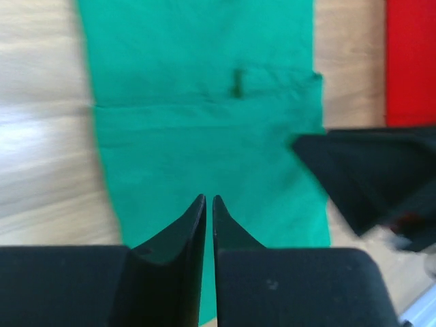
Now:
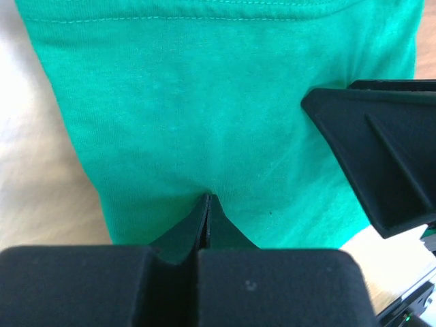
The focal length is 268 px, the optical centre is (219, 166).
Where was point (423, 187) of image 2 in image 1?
moved
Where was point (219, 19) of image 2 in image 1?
[163, 172]
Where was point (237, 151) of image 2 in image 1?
hidden
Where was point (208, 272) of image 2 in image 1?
on the gripper
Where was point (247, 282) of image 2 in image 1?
on the gripper
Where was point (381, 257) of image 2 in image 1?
hidden
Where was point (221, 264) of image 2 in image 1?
on the gripper
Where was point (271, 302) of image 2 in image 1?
on the gripper
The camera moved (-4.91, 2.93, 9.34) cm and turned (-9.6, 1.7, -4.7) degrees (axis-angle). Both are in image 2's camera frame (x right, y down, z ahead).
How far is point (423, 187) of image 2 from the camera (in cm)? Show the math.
Match in image 1: it moved, so can't triangulate
Estimated depth ≈ 10.7 cm
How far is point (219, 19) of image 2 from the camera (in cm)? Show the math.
Match in image 1: (163, 172)
Lens distortion: small
Without the rotation = (163, 172) rotated by (9.6, -1.7, 4.7) degrees = (155, 122)
Shift in y = 122 - 19 = 103 px
Pixels from centre = 122 - 166 = -44 px
Depth = (focal length × move down - pixels from centre × move ahead) / shift = (268 × 2.93 - (-44) × 9.34) / 103 = (785.24 - (-410.96)) / 103 = 1196.2 / 103 = 11.6 cm
